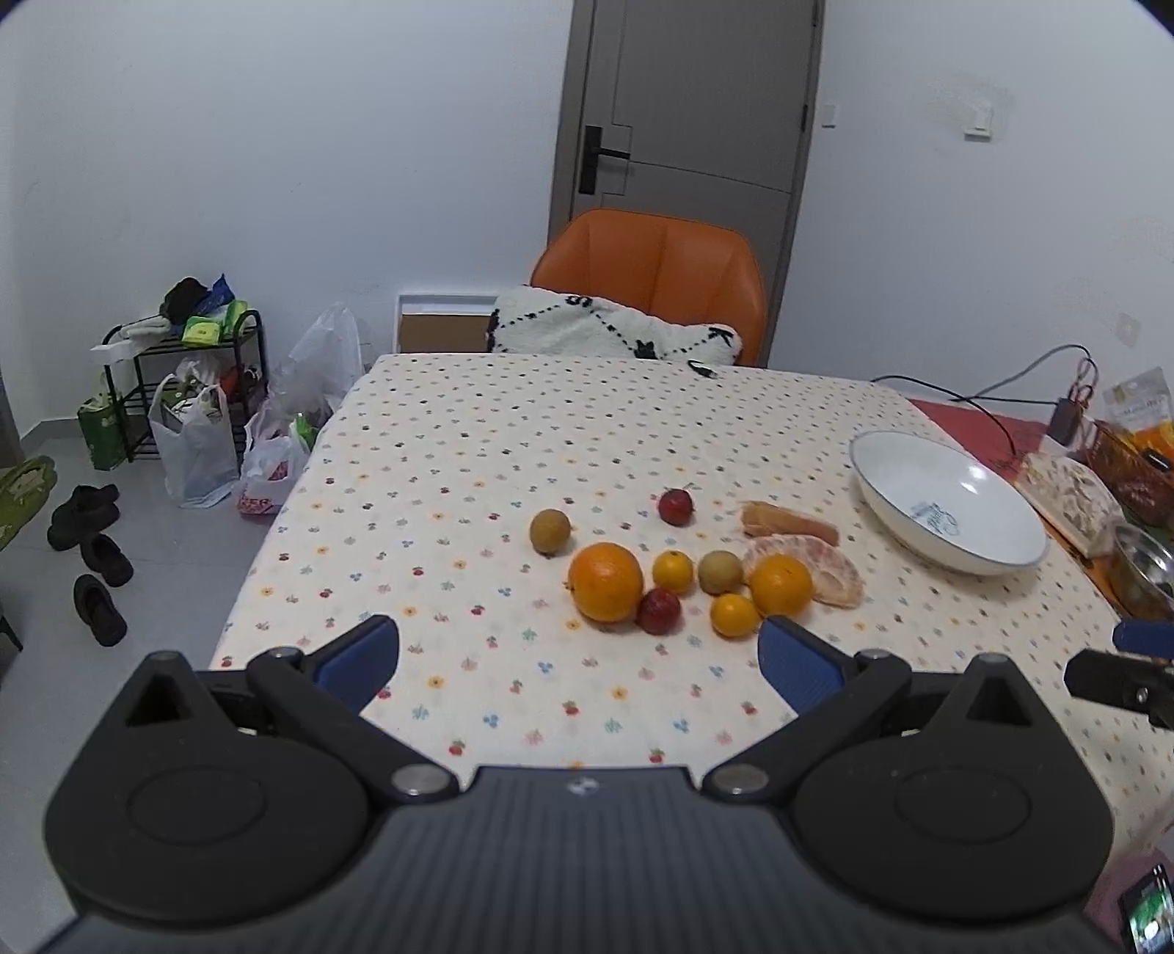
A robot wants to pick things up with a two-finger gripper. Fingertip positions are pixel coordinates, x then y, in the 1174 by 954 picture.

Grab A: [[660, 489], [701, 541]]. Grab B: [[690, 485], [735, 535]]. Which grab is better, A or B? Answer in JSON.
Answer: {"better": "A", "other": "misses"}

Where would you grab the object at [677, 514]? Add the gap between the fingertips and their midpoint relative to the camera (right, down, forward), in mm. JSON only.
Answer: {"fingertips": [[643, 511], [702, 511]], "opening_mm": 45, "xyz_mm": [65, 15, 384]}

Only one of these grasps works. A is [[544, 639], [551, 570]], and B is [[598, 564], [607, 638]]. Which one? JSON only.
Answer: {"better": "B", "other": "slips"}

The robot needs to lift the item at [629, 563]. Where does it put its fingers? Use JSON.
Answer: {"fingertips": [[547, 596], [692, 602]]}

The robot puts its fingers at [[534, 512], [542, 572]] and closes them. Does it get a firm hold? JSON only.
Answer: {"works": true}

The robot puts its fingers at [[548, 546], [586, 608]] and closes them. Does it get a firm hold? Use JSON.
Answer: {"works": false, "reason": "finger_hits_object"}

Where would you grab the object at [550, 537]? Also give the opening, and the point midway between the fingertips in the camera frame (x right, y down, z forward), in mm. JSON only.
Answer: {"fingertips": [[504, 537], [591, 543]], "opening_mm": 55, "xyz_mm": [-21, 32, 342]}

